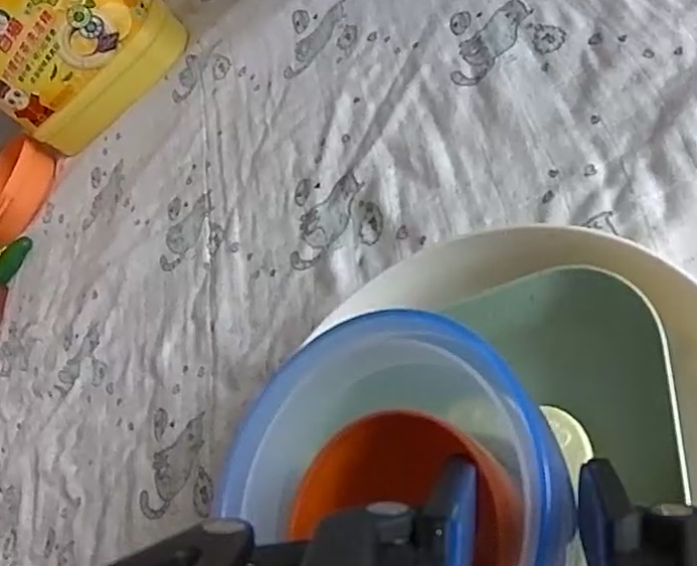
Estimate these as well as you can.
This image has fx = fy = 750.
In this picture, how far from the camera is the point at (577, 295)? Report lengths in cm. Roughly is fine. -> Looks like 20 centimeters.
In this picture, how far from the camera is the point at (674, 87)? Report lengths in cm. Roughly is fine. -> Its depth is about 23 centimeters.
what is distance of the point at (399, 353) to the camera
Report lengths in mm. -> 170 millimeters or so.
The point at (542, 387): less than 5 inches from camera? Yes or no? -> No
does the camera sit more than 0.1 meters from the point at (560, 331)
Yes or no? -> Yes
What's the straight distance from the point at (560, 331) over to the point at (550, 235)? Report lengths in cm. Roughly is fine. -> Just about 3 centimeters.
